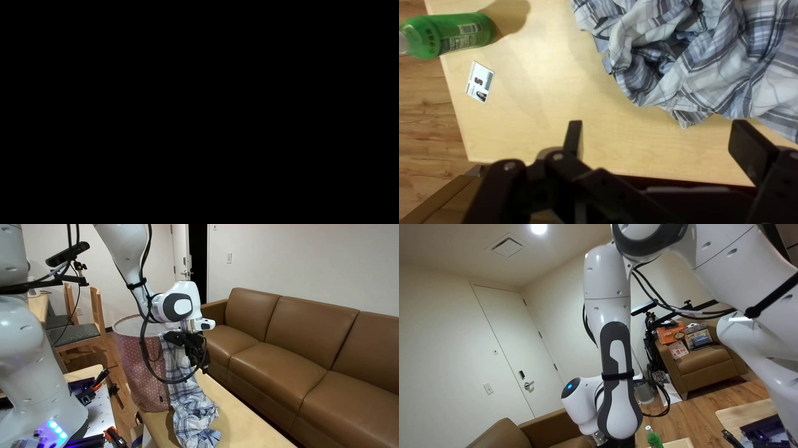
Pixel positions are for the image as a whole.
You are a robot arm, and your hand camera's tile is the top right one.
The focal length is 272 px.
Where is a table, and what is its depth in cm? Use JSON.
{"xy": [531, 117], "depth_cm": 61.0}
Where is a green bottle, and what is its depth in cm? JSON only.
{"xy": [453, 32], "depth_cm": 44.8}
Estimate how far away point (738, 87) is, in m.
0.36
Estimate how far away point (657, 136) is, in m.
0.55
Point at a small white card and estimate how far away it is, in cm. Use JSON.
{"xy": [479, 81], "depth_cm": 61.0}
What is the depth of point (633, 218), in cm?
7.3
